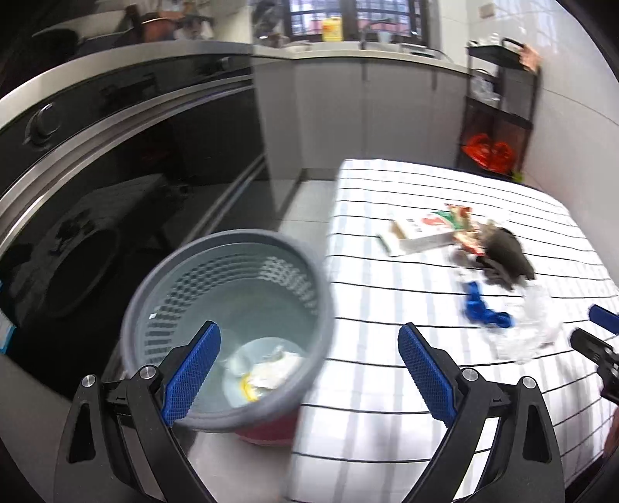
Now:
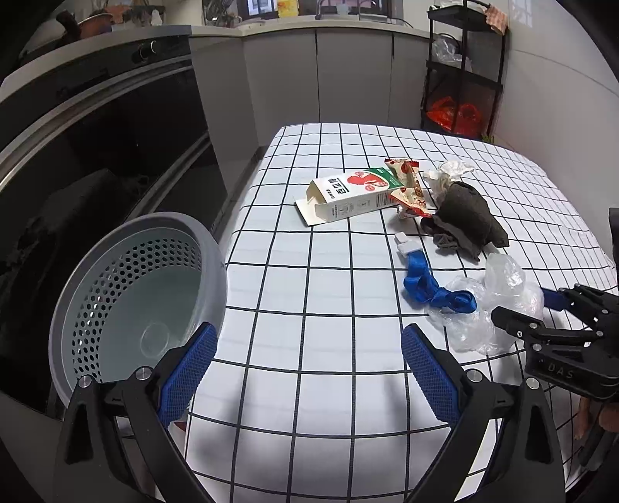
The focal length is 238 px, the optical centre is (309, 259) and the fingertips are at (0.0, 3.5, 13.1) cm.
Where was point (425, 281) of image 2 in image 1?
[480, 304]
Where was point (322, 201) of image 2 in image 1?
[403, 237]
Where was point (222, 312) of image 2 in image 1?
[333, 321]
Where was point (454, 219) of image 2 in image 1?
[498, 257]
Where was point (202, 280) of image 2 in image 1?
[320, 294]
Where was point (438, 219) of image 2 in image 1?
[487, 257]
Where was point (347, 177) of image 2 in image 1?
[421, 218]
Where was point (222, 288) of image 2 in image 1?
[332, 302]
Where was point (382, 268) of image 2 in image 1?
[449, 293]
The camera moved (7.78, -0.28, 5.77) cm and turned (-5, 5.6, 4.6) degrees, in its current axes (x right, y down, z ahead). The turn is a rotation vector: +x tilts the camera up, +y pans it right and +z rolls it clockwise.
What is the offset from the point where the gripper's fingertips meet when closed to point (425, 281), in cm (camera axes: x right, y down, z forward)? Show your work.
Same point in image 1: (480, 304)
Lens distortion: too large to triangulate
Depth by eye ~ 17.7 cm
Right of the camera ~ 9.5 cm
Down from the camera ~ 1.8 cm
From the fingertips = (right, down, depth) - fingertips = (9.5, 1.8, 17.7) - (0.0, 3.5, 13.1) = (9.5, -1.7, 4.6) cm
If I closed now, would that point be between the fingertips? no
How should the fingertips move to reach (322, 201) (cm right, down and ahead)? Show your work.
Same point in image 1: (403, 237)
Lens distortion: too large to triangulate
Depth by eye ~ 25.0 cm
Right of the camera ~ 1.4 cm
Down from the camera ~ -6.3 cm
From the fingertips = (right, down, depth) - fingertips = (1.4, -6.3, 25.0) - (0.0, 3.5, 13.1) = (1.4, -9.8, 11.9) cm
If I closed now, would that point be between the fingertips? no
